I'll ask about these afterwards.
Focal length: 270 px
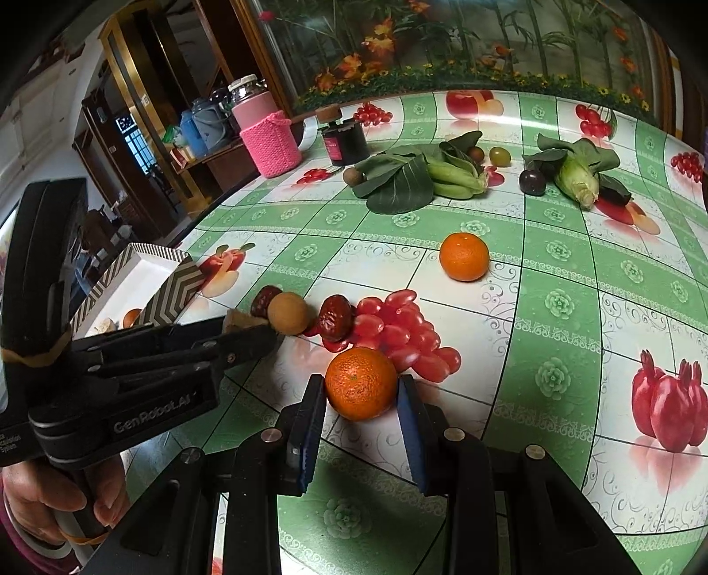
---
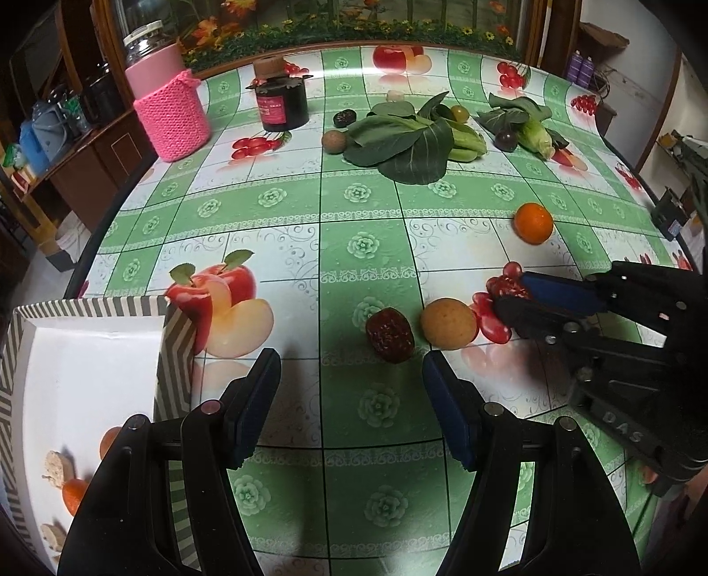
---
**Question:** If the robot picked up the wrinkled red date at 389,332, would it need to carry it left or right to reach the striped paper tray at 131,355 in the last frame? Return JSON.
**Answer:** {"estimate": "left"}

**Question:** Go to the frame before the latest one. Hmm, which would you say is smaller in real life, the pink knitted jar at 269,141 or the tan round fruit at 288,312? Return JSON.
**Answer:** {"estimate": "tan round fruit"}

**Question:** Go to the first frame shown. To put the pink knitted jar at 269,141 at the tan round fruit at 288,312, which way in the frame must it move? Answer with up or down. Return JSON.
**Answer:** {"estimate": "down"}

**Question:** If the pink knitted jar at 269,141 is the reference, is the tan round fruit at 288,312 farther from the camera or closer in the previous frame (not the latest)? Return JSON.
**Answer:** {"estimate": "closer"}

